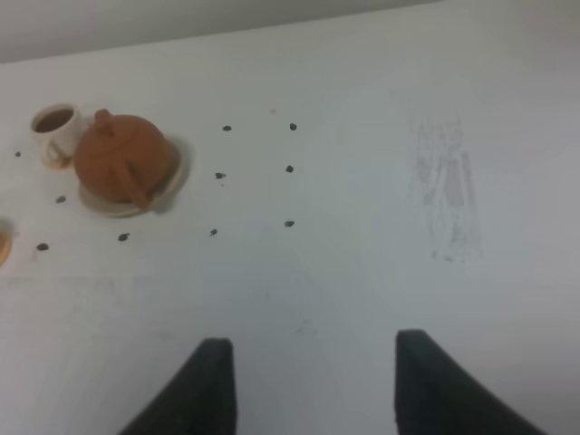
### How much lateral travel brings the tool tip in line with the brown teapot?
Left 5.6 inches

### How far must the jaws travel forward to reach the level of the brown teapot?
Approx. 15.2 inches

